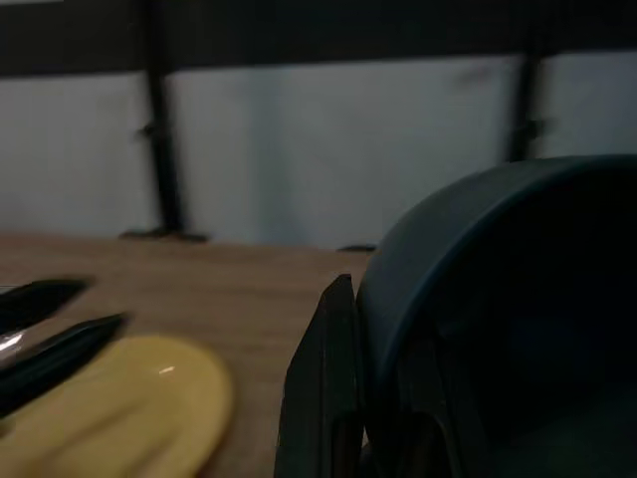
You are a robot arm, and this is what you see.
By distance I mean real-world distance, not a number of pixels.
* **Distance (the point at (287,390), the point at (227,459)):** 27.3 centimeters.
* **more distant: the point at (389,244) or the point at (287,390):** The point at (389,244).
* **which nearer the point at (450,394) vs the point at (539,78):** The point at (450,394).
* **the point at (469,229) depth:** 6.9 centimeters.
